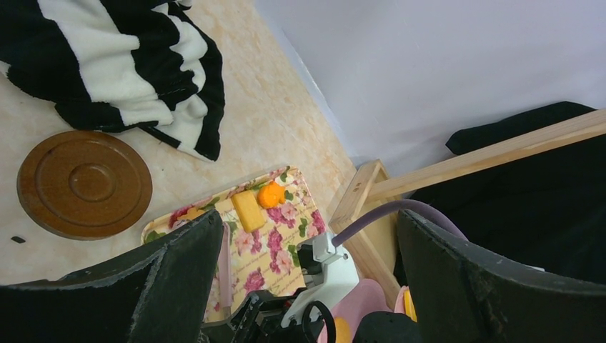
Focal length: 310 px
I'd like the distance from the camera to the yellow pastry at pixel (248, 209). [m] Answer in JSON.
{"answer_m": 0.431}
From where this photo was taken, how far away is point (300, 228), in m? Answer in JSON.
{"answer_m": 0.516}
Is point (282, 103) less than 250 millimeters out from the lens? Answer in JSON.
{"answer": false}
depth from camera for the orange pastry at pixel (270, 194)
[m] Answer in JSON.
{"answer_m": 0.463}
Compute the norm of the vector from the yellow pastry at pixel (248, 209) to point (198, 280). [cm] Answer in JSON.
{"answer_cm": 32.1}
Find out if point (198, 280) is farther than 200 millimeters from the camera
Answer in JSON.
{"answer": false}
